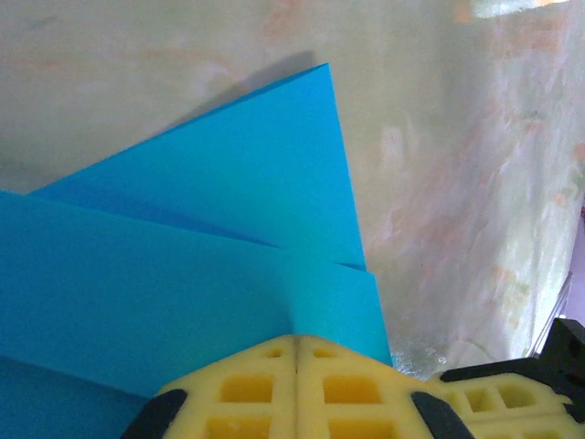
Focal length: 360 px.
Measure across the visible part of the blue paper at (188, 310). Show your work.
Physical span ≈ 2.8 cm
Endpoints: (174, 378), (204, 234)
Apparent span = √((204 − 174)² + (378 − 234)²) = 147 px
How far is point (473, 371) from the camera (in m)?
0.137
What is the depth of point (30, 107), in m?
0.047
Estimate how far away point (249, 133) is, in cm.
7.1
